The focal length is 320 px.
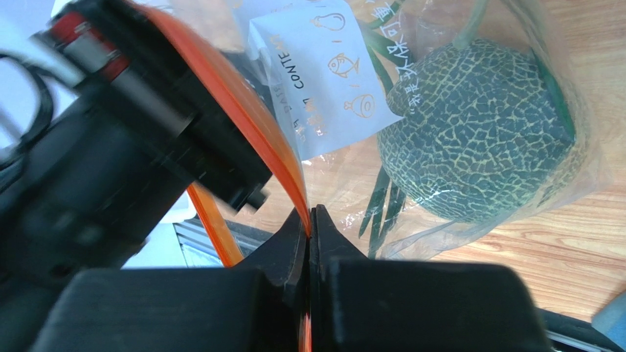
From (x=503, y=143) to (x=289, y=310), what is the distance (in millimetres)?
203

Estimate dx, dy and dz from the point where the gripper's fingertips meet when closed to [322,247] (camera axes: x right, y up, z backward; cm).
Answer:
(0.5, -0.4, 5.6)

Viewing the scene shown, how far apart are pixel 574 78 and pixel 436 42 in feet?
0.324

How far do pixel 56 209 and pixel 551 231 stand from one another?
33.1cm

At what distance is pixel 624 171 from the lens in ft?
0.722

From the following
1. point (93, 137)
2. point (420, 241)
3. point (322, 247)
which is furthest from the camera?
point (420, 241)

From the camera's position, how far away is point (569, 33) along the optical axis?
21.2 centimetres

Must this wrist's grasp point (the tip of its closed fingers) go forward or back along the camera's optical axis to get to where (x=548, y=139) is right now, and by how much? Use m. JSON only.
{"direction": "forward", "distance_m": 0.049}

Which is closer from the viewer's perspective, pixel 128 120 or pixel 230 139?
pixel 128 120

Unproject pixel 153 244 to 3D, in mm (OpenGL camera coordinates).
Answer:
(-367, -164, -741)

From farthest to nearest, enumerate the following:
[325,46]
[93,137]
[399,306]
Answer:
1. [325,46]
2. [93,137]
3. [399,306]

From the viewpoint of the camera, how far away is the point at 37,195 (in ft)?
0.360

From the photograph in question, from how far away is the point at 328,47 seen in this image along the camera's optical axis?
0.143 m

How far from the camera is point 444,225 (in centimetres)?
31.0

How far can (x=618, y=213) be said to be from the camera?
23.0cm

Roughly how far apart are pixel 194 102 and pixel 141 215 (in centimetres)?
5.2

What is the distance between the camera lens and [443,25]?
0.254 meters

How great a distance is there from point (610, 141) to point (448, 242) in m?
0.153

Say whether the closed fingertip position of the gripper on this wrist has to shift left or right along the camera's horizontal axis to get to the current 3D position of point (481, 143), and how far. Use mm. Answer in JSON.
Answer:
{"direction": "right", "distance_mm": 115}

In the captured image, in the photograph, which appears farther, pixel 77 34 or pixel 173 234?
pixel 173 234

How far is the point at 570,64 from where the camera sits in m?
0.217

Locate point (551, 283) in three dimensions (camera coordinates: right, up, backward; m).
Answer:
(0.215, -0.096, -0.275)

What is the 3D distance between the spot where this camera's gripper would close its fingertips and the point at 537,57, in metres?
0.205

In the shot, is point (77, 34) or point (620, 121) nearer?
point (77, 34)

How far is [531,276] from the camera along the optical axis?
0.932ft

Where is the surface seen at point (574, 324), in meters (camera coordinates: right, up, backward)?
(0.235, -0.133, -0.276)
